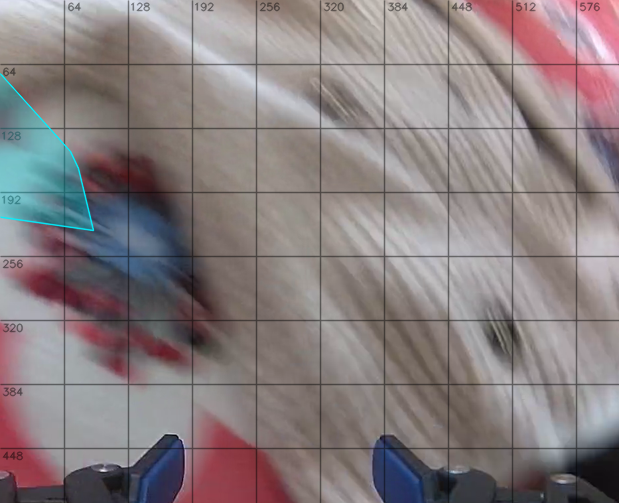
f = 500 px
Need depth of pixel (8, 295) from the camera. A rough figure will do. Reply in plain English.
It's roughly 24 cm from the lens.
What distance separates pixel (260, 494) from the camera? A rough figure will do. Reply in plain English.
Depth: 24 cm.
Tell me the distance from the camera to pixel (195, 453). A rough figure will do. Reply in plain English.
That's 24 cm.
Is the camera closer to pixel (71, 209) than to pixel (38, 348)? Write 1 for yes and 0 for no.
0
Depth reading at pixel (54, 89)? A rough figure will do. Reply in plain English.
Maybe 31 cm.
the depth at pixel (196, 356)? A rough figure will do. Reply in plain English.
27 cm.
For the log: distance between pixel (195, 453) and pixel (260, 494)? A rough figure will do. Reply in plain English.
They're about 4 cm apart.
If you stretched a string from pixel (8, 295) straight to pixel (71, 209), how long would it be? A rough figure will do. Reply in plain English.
That's roughly 7 cm.
